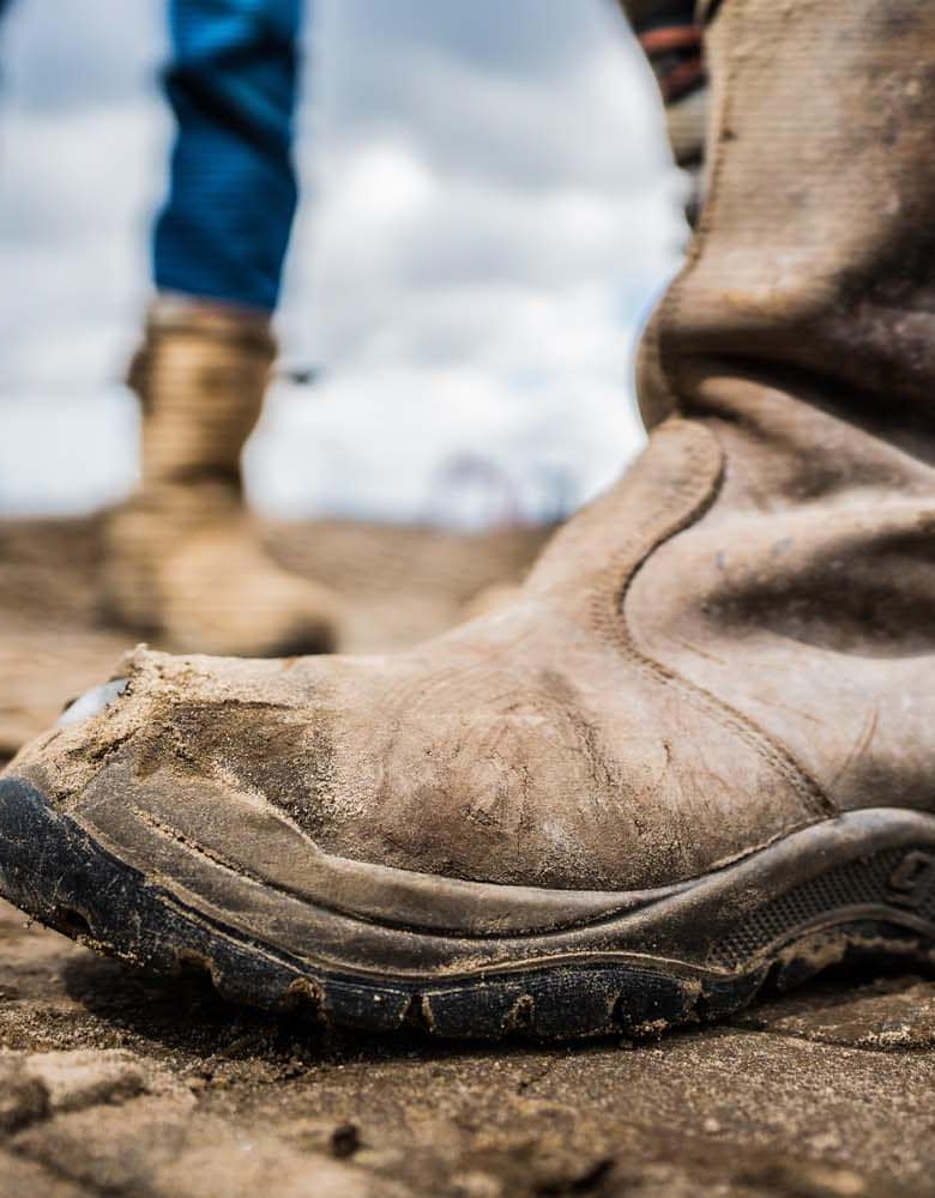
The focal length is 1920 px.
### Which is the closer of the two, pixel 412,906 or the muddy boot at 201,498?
Pretty sure it's pixel 412,906.

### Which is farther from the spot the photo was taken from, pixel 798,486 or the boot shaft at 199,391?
The boot shaft at 199,391 sits farther back.

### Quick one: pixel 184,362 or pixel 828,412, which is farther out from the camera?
The farther one is pixel 184,362.

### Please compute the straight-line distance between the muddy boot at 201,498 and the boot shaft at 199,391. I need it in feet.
I get 0.3 feet.

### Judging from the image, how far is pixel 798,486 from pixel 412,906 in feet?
Around 1.0 feet.

